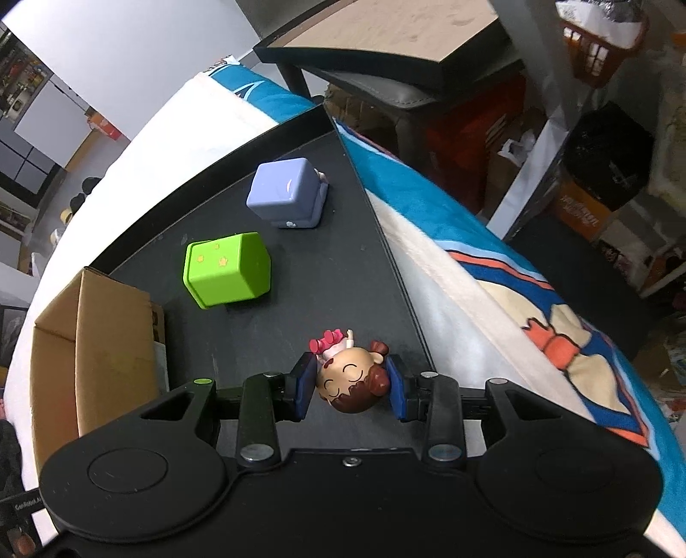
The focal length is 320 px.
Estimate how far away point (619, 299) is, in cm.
33.6
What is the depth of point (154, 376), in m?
0.204
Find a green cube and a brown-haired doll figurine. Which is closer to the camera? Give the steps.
Green cube: pixel (232, 268), depth ≈ 18.9 cm
Brown-haired doll figurine: pixel (353, 380), depth ≈ 12.4 cm
Depths: 12.4 < 18.9
Closer to the camera: brown-haired doll figurine
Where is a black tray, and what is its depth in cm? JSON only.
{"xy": [334, 274], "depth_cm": 21.5}
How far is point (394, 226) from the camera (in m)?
0.210
